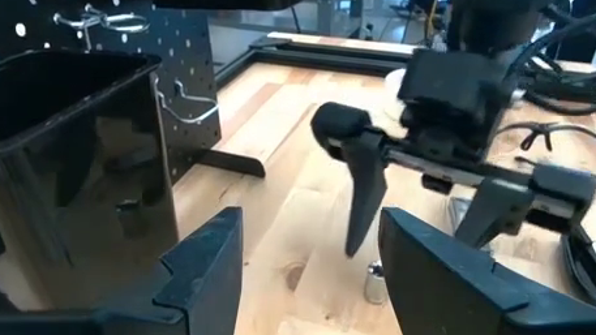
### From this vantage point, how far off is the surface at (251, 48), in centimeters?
73.8 centimeters.

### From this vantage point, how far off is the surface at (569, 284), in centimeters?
32.0 centimeters.

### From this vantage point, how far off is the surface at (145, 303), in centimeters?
6.0 centimeters.

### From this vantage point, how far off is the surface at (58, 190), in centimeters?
14.4 centimeters.

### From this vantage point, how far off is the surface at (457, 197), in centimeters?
40.3 centimeters.

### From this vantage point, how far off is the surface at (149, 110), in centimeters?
18.5 centimeters.

